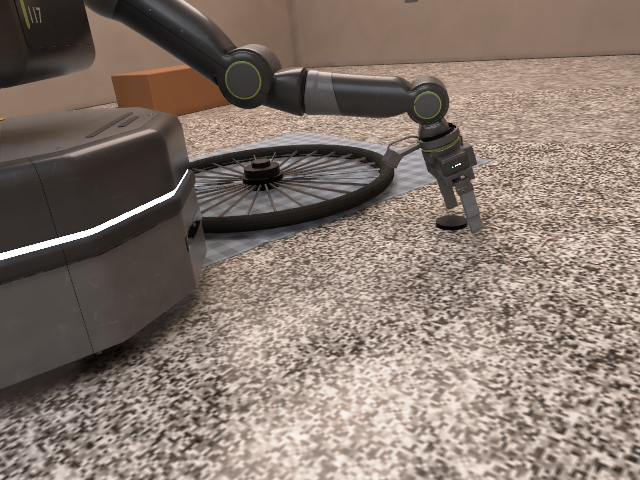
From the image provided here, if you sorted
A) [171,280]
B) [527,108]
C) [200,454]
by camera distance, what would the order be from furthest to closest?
[527,108] > [171,280] > [200,454]

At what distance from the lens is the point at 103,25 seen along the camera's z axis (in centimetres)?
341.4

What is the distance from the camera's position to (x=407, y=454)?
1.505 ft

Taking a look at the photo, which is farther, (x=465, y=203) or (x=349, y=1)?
(x=349, y=1)

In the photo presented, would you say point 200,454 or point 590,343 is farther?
point 590,343

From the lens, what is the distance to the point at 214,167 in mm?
1491

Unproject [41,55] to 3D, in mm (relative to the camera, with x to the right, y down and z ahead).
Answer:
(-316, -209, 593)

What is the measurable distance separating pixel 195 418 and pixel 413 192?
742mm

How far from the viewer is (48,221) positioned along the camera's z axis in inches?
21.00

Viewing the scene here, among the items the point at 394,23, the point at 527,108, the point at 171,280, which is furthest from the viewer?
the point at 394,23

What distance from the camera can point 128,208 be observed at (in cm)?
60.3

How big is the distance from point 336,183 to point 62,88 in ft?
9.216

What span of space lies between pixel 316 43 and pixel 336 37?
9.12 inches

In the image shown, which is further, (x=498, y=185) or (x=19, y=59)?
(x=498, y=185)

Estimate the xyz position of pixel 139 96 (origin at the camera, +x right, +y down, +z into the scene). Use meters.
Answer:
(-0.884, -0.703, 2.560)

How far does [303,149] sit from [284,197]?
36.6 cm

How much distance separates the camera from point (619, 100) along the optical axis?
6.108 feet

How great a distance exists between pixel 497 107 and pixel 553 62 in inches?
60.84

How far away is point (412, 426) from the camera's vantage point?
1.606 feet

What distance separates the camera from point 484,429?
47.7 centimetres

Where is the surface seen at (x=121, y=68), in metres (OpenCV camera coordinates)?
(-1.351, -1.167, 3.557)

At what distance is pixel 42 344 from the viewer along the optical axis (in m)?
0.561

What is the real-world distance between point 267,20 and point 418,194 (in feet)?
12.614
